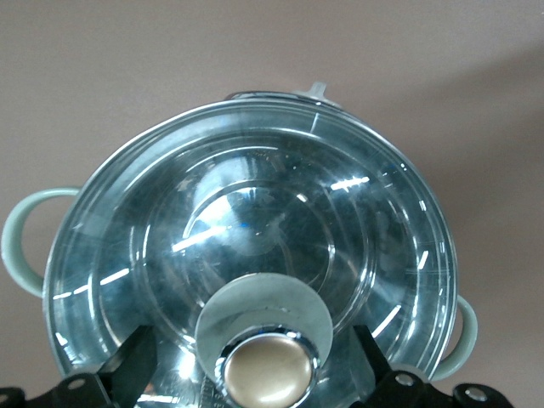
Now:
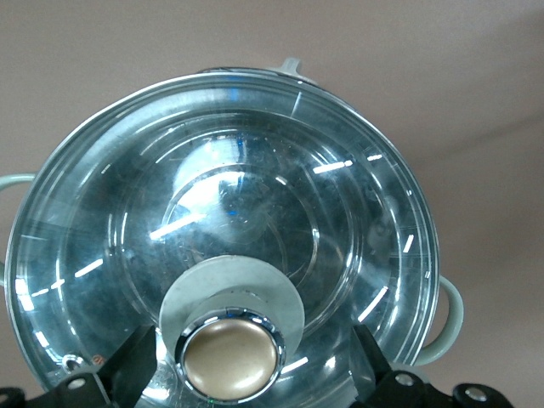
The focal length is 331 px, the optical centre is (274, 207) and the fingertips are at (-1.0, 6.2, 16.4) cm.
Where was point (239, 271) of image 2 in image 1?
[273, 288]
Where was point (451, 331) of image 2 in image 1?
[466, 346]
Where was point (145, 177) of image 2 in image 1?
[168, 192]
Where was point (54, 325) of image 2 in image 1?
[83, 328]
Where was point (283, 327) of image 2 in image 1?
[316, 343]
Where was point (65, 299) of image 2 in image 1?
[95, 304]
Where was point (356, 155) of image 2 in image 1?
[373, 171]
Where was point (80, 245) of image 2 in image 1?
[109, 254]
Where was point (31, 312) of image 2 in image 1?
[64, 315]
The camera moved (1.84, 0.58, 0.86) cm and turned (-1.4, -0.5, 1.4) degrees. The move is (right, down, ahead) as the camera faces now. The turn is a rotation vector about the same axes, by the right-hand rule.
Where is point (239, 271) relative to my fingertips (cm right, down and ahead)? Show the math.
Same point in image 1: (273, 288)
Lens distortion: small
Corrected for the turn = (273, 288) rotated by (1.4, 0.5, -1.4) degrees = (278, 279)
Disparity in x = 278 - 239 = 39 px
Pixels from centre = 278 - 274 = 4 px
Depth = (focal length · move right - pixels from centre · move ahead) / disparity = (331 · 1.84 - 4 · 0.86) / 39 = (609.04 - 3.44) / 39 = 605.6 / 39 = 15.5 cm
Right of the camera = (x - centre x) · depth / focal length = (239 - 274) · 15.5 / 331 = -1.6 cm
Down from the camera = (y - centre y) · depth / focal length = (271 - 207) · 15.5 / 331 = 3.0 cm
Offset = (right, down, depth) - fingertips = (-1.6, 3.0, 15.5) - (-1.0, 6.2, 16.4) = (-0.6, -3.2, -0.9) cm
Between the fingers? no
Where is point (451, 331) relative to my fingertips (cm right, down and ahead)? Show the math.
Same point in image 1: (466, 346)
Lens distortion: small
Corrected for the turn = (466, 346) rotated by (1.4, 0.5, -1.4) degrees = (471, 333)
Disparity in x = 471 - 451 = 20 px
Pixels from centre = 471 - 274 = 197 px
Depth = (focal length · move right - pixels from centre · move ahead) / disparity = (331 · 1.84 - 197 · 0.86) / 20 = (609.04 - 169.42) / 20 = 439.62 / 20 = 22.0 cm
Right of the camera ≈ 11.9 cm
Down from the camera ≈ 8.4 cm
Offset = (right, down, depth) - fingertips = (11.9, 8.4, 22.0) - (-1.0, 6.2, 16.4) = (12.9, 2.2, 5.6) cm
Between the fingers? no
